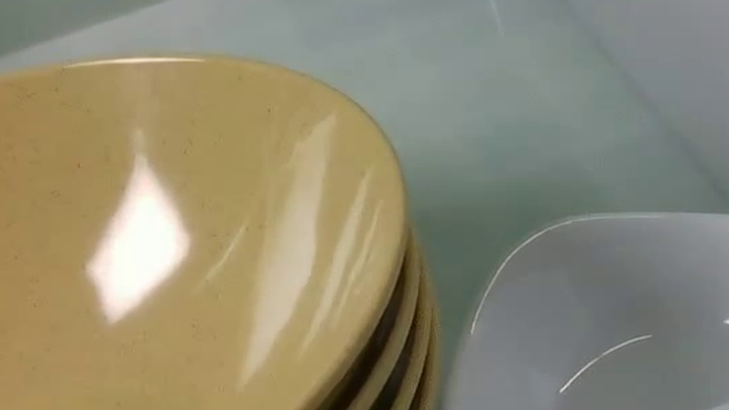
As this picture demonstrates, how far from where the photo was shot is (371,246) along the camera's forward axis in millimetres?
294

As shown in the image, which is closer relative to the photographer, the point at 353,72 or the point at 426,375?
the point at 426,375

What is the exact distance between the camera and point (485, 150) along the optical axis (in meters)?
0.510

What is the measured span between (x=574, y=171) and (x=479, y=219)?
4.4 centimetres

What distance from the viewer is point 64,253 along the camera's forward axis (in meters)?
0.398

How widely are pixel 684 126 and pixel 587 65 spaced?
0.077 m

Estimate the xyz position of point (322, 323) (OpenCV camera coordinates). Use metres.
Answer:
(-0.011, 0.031, 0.318)

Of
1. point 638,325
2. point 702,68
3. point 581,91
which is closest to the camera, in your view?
point 638,325

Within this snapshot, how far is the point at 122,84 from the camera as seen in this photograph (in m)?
0.396

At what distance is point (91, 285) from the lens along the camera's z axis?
0.396 metres

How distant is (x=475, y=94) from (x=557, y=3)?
0.228 feet

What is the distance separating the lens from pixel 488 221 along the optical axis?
0.476 m

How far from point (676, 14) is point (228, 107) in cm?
17.3

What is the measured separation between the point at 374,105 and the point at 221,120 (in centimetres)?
17.6

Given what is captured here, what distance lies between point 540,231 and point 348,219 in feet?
0.268

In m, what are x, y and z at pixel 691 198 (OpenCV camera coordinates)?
(0.124, -0.002, 0.457)

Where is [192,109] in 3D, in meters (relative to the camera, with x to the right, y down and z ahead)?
(-0.054, -0.030, 0.388)

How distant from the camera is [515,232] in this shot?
0.467 meters

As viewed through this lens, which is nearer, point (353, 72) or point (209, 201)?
point (209, 201)

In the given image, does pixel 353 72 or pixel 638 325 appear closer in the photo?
pixel 638 325

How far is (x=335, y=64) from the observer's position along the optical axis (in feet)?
1.906

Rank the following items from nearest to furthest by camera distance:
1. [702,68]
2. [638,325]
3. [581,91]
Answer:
1. [638,325]
2. [702,68]
3. [581,91]

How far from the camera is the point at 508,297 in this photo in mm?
375
